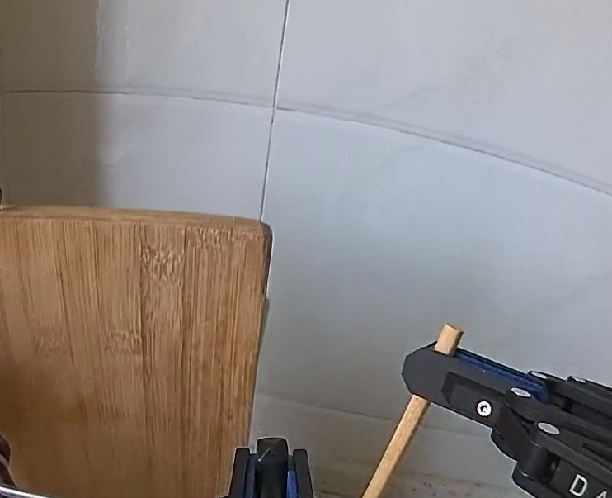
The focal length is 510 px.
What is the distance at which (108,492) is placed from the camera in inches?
9.93

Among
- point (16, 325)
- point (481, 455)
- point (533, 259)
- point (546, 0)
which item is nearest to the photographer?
point (16, 325)

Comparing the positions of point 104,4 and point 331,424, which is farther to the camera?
point 331,424

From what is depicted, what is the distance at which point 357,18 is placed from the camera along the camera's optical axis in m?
0.35

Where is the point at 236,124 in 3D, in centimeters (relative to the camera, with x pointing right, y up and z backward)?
(-5.4, 10.1, -39.6)

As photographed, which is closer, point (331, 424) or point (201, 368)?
point (201, 368)

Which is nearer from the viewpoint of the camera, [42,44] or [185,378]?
[185,378]

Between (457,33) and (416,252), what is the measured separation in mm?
185

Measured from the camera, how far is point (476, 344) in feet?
1.48

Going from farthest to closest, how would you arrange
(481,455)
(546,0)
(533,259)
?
(481,455)
(533,259)
(546,0)

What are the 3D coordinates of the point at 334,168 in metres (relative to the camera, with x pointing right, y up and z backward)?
(0.023, 0.064, -0.403)

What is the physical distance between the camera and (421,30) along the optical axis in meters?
0.35

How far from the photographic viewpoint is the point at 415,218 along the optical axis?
41.2 cm

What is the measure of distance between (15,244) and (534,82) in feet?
1.21

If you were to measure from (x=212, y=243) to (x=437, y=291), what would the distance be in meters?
0.28

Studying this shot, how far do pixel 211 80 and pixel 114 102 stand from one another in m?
0.09

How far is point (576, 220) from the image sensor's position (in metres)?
0.40

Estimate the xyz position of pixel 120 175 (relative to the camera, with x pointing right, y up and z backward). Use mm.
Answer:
(-158, 69, -420)

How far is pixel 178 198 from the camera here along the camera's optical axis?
0.42 metres

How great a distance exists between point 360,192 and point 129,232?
24.3cm

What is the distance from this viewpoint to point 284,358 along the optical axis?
48.1cm

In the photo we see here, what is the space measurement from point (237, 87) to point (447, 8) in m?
0.17

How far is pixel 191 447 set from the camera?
9.56 inches
